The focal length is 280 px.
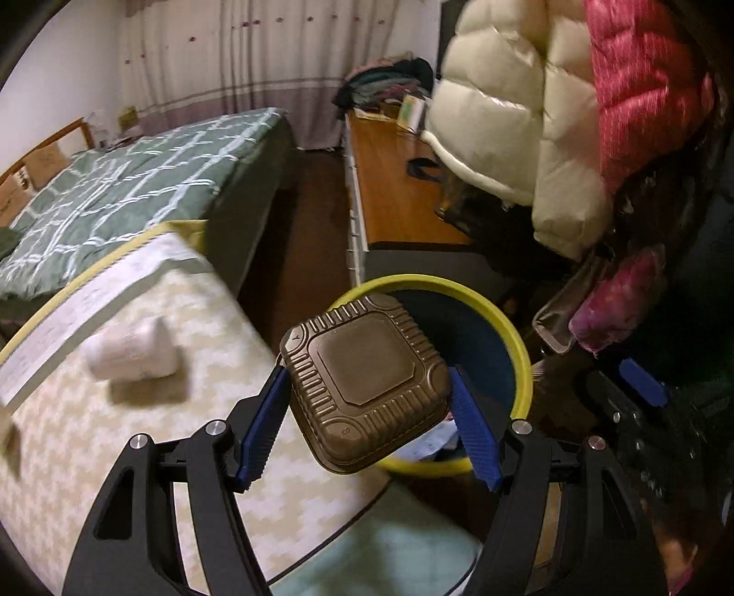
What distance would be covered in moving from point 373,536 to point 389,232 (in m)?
0.585

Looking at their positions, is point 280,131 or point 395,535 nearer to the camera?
point 395,535

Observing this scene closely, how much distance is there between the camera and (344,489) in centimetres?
14.6

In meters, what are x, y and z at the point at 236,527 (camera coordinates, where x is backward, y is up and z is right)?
(-0.039, -0.046, -0.026)

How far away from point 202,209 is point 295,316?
2.103ft

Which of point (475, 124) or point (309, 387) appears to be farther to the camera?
point (475, 124)

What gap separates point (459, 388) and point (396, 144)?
1.251 metres

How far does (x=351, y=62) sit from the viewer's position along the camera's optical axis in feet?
6.404

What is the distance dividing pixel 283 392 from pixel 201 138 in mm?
1652

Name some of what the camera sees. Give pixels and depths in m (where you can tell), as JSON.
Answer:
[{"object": "bench", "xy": [73, 466]}, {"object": "white wad", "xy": [133, 351], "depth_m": 0.152}, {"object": "brown food box", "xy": [365, 383], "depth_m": 0.102}, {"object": "bin", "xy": [521, 353], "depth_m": 0.277}]

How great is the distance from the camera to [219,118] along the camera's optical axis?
149.6cm

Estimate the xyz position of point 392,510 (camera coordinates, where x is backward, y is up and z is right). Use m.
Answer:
(-0.139, -0.128, 0.017)

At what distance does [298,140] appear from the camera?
2.391m

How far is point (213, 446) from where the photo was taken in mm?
61

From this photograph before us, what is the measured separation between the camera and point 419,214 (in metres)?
0.689

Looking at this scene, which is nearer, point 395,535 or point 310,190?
point 395,535

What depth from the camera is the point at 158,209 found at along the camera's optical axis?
0.647 m

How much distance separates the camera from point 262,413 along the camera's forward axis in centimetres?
8.0
